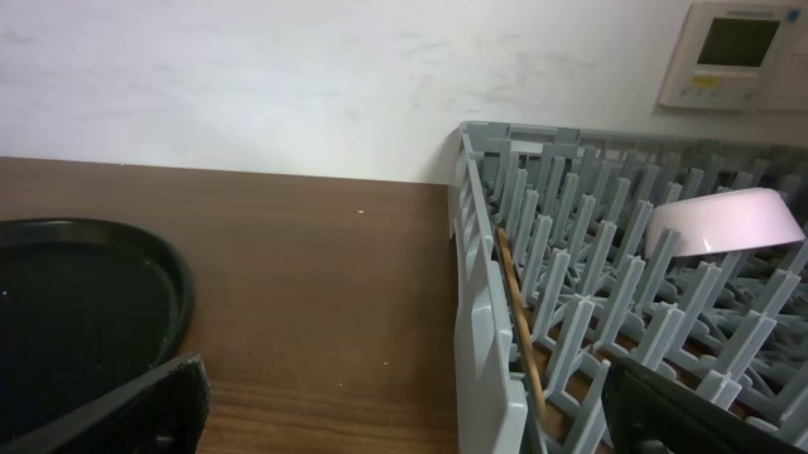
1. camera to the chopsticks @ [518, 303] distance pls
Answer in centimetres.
35.0
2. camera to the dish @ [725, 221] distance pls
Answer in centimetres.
33.2
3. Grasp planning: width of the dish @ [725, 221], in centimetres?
4.9
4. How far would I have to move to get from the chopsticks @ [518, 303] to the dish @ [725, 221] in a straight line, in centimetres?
18.0
